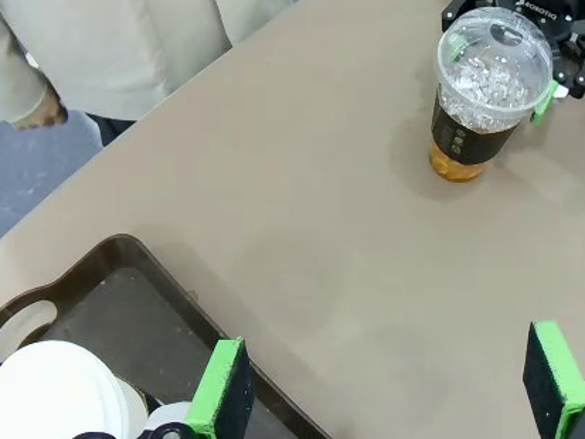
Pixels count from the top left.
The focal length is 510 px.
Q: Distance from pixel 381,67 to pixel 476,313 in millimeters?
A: 277 millimeters
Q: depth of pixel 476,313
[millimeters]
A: 426 millimeters
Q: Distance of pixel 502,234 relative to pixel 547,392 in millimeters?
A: 375 millimeters
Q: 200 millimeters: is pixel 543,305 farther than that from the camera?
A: Yes
